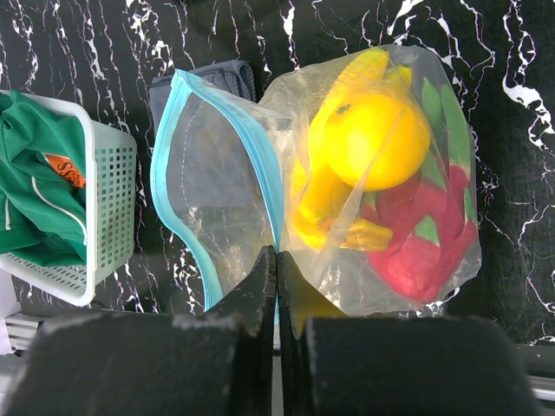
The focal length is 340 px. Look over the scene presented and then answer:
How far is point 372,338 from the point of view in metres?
0.033

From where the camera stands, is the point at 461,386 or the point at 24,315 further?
the point at 24,315

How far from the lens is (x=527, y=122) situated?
0.959 feet

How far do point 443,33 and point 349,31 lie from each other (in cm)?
9.0

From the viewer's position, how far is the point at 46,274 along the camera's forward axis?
497 mm

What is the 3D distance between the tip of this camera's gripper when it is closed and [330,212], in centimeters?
11.1

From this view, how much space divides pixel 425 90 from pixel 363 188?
0.303 ft

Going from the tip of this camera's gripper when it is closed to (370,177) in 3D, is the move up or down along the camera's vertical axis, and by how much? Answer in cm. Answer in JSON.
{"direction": "up", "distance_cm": 4.4}

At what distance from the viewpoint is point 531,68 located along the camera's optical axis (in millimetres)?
285

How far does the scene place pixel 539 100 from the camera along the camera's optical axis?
0.939 feet

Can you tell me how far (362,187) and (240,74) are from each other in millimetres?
225

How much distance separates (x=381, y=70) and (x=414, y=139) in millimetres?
68

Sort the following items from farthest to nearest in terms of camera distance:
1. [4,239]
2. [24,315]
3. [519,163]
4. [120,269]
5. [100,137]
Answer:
1. [24,315]
2. [120,269]
3. [4,239]
4. [100,137]
5. [519,163]

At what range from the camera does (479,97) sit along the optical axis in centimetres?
30.5

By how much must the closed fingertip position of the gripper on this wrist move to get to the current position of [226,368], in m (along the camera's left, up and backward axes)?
(0.004, 0.004, 0.116)

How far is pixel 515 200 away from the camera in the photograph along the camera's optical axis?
306mm

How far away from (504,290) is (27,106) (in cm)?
55.4

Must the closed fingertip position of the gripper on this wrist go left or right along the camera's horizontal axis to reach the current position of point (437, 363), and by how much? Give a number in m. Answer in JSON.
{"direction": "right", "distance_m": 0.016}

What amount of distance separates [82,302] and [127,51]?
0.353 meters

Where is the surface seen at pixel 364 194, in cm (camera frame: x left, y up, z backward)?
(-6.1, 1.3, -24.9)

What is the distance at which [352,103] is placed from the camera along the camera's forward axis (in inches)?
9.44

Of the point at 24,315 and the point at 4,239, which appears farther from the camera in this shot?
the point at 24,315

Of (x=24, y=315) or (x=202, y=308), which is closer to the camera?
(x=202, y=308)

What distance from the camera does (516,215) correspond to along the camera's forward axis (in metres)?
0.307

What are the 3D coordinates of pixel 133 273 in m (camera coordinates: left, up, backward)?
(0.241, -0.101, -0.552)

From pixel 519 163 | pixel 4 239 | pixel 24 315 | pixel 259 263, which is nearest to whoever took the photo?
pixel 259 263

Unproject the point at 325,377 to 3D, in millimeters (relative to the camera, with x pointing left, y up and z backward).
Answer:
(-4, -15, -31)
